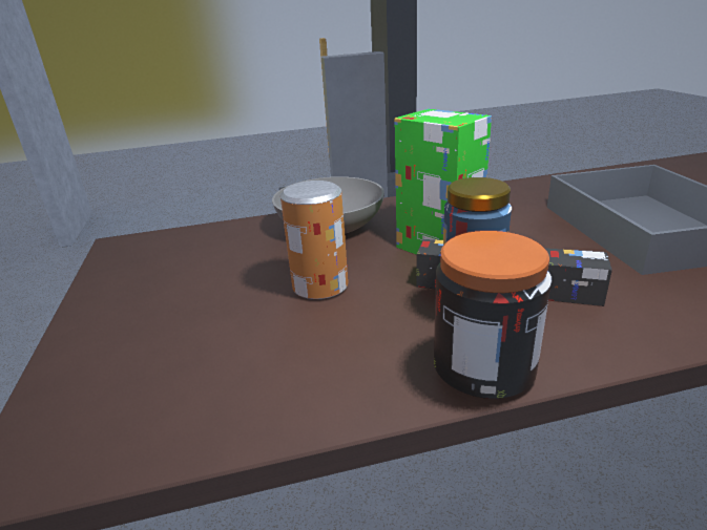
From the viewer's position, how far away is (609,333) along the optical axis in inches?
18.65

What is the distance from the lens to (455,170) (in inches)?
21.63

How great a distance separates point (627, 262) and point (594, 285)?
0.116 metres

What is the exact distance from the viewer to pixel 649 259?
55.7 cm

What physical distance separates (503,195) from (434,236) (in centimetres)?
18.2

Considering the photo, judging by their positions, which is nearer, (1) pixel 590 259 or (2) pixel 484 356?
(2) pixel 484 356

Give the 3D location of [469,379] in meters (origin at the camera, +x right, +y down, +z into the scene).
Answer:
(0.093, 0.092, 0.396)

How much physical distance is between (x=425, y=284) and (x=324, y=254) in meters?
0.125

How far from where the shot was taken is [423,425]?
0.384m

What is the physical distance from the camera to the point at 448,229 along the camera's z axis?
458 millimetres

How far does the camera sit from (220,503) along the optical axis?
1218 mm

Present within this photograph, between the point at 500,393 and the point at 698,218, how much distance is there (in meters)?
0.481

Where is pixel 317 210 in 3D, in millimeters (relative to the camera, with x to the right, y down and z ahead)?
(-37, -56, 503)

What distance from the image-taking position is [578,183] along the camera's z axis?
74.2 centimetres

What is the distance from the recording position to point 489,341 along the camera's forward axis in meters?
0.372

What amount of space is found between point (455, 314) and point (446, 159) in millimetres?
236

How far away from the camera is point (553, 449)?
1.309 meters

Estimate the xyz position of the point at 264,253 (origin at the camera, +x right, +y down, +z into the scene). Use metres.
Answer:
(-0.123, -0.016, 0.673)

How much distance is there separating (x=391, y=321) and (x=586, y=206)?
13.21 inches
